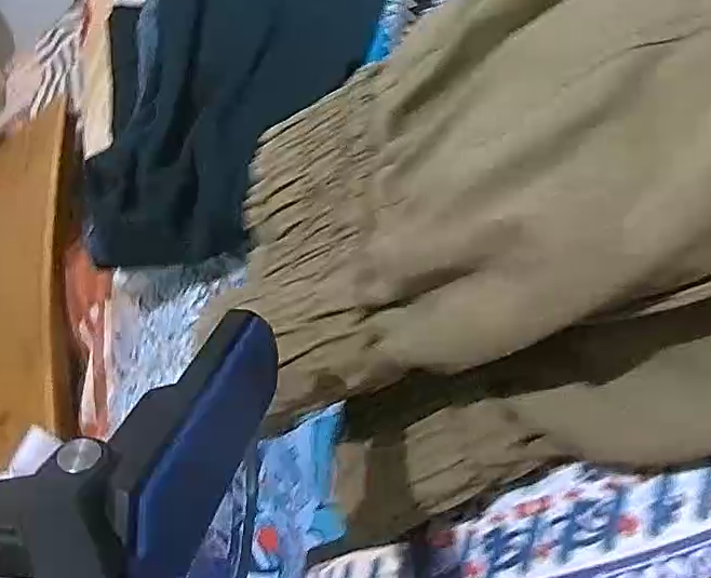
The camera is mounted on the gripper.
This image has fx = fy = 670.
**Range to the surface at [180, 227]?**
Roughly 40.4cm

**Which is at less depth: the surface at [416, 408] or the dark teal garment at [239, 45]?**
The surface at [416, 408]

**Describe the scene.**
A pile of clothes and patterned fabrics is spread out beneath a gripper. A large olive-tan garment with gathered ends covers much of the right side, next to a dark teal one. A brown, wooden-looking surface is at the left edge.

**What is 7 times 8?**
7 times 8 is 56.

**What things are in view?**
There is an olive-tan garment, a dark teal garment, several patterned fabrics, a wooden-looking brown surface and a black and blue gripper finger.

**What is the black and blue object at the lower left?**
It looks like a finger of the gripper.

